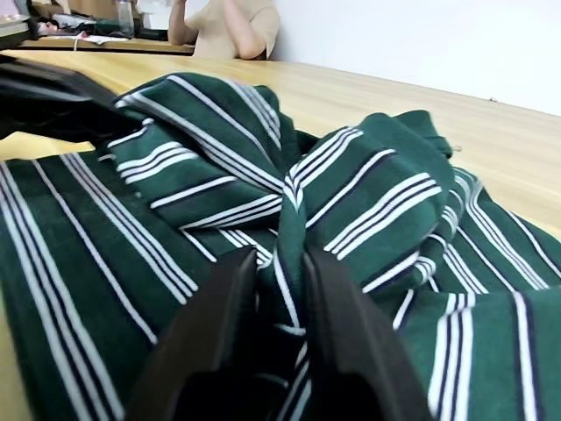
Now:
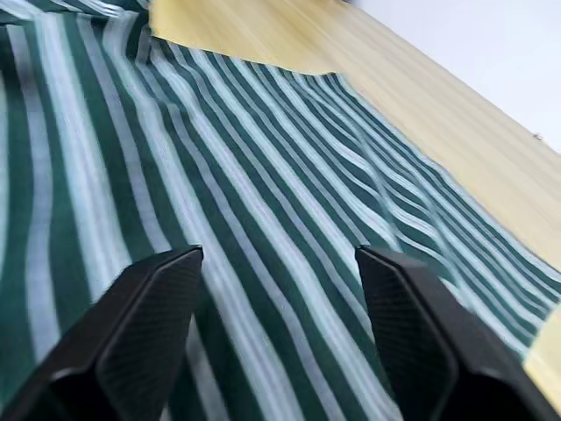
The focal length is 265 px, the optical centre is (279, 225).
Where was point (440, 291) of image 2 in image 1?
on the gripper
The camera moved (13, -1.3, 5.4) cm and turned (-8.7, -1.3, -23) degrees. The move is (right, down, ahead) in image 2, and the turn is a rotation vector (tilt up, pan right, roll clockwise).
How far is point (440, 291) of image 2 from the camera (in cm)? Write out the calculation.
Match in image 1: it moves with the camera, so can't triangulate
Depth by eye ≈ 6.3 cm
